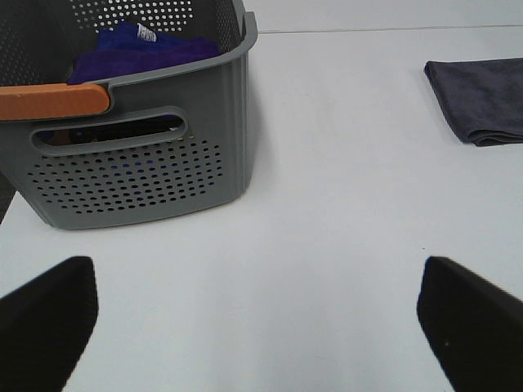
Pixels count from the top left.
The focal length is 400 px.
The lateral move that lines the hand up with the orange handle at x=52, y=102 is 0.139 m to the left.
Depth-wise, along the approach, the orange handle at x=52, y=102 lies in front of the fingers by 0.178 m.
